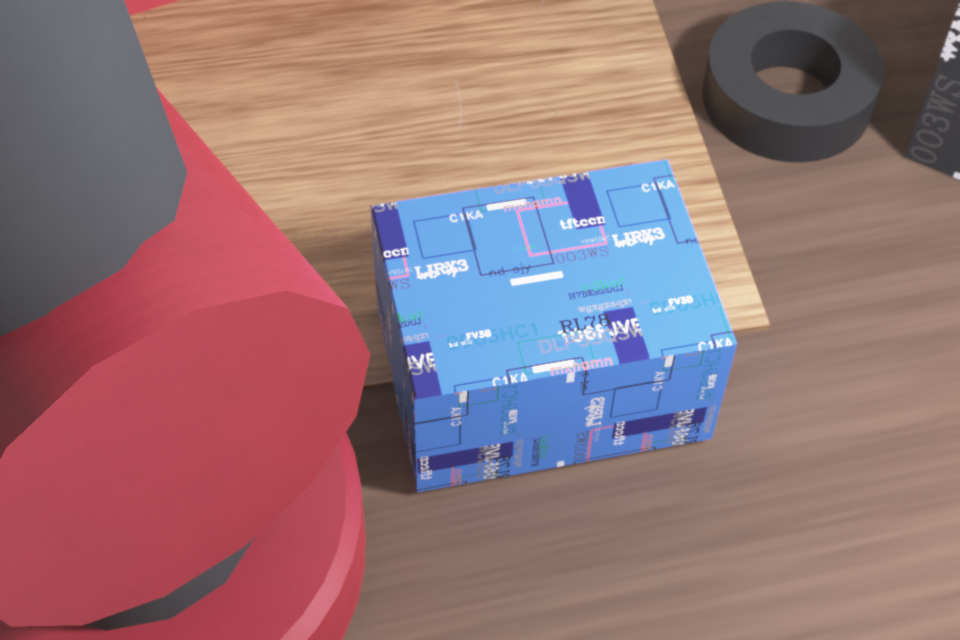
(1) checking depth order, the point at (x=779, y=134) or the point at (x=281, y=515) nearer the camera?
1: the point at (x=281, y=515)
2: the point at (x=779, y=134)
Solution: 1: the point at (x=281, y=515)
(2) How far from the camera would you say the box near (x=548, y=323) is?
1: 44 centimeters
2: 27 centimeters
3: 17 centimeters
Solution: 1: 44 centimeters
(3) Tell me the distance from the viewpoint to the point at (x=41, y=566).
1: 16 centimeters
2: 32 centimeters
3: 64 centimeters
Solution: 2: 32 centimeters
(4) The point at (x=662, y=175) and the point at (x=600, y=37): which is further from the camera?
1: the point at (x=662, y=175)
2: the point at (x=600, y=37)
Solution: 2: the point at (x=600, y=37)
